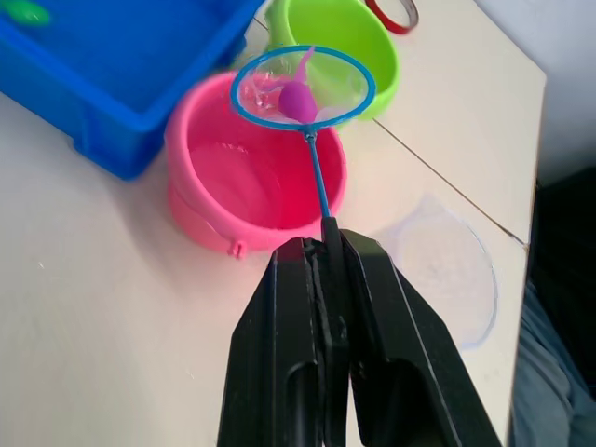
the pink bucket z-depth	0.292 metres
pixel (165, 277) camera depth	0.253 metres
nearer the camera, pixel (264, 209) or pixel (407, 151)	pixel (264, 209)
